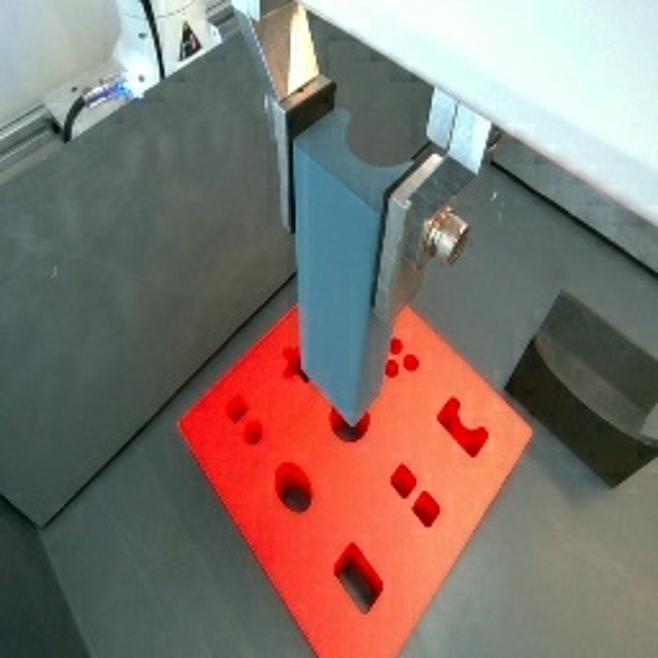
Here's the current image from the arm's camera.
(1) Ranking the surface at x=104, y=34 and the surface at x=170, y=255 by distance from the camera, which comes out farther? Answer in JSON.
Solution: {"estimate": "surface at x=104, y=34"}
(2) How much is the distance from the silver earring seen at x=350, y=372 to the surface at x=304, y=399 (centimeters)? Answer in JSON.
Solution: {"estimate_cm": null}
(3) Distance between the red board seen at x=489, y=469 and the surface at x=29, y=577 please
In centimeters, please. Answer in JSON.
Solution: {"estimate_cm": 38.7}
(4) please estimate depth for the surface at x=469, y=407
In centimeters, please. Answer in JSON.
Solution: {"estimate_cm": 36.5}
